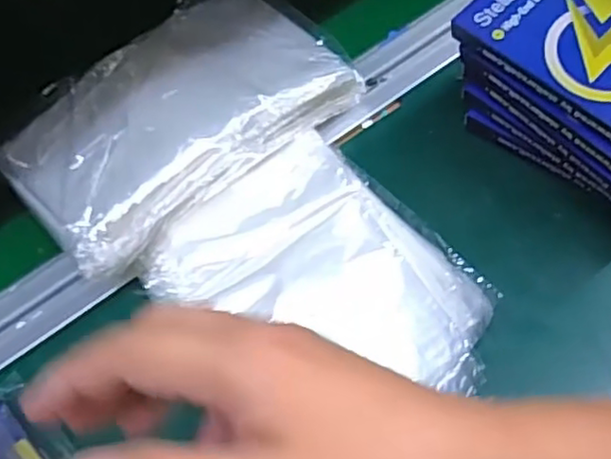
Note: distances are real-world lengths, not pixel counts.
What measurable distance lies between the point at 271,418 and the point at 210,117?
9.22 inches

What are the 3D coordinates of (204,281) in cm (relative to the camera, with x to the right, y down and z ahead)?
(-5.0, 2.8, 35.9)

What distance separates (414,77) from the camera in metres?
0.425

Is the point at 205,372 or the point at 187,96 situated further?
the point at 187,96

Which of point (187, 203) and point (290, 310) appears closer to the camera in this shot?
point (290, 310)

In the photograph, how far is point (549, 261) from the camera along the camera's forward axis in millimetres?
341

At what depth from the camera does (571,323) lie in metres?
0.321

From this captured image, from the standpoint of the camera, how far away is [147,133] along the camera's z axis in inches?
14.97

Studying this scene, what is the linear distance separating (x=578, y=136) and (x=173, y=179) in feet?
0.682

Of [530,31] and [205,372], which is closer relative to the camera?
[205,372]

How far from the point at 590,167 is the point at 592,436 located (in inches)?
7.09

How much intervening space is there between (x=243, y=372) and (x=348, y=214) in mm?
194

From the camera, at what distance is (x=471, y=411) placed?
0.610ft

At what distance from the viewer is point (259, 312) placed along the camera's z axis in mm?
338

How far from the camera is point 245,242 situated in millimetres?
369

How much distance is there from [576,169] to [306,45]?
0.177m

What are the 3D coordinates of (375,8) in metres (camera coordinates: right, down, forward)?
(0.053, -0.152, 0.478)

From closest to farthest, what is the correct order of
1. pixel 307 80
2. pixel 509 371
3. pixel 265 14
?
pixel 509 371 → pixel 307 80 → pixel 265 14

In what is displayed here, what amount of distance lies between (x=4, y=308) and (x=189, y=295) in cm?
12.0

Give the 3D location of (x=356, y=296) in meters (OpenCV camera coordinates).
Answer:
(0.027, 0.035, 0.339)

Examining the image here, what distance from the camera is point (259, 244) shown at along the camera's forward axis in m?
0.367

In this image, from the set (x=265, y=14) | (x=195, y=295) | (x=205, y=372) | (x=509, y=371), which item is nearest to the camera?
(x=205, y=372)

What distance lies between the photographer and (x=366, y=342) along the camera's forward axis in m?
0.327
